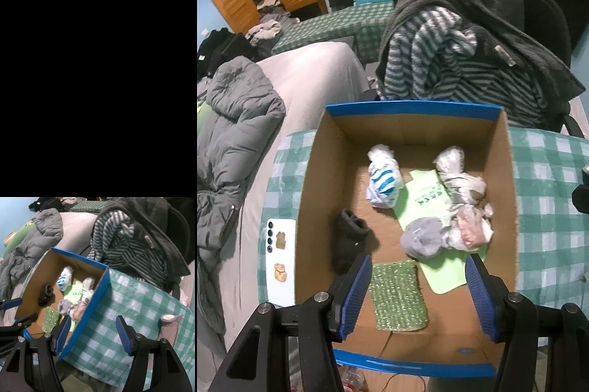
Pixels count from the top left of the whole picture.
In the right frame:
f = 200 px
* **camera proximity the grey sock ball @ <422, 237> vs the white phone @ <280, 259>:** grey sock ball
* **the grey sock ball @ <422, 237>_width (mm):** 54
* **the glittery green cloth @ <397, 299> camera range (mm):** 263
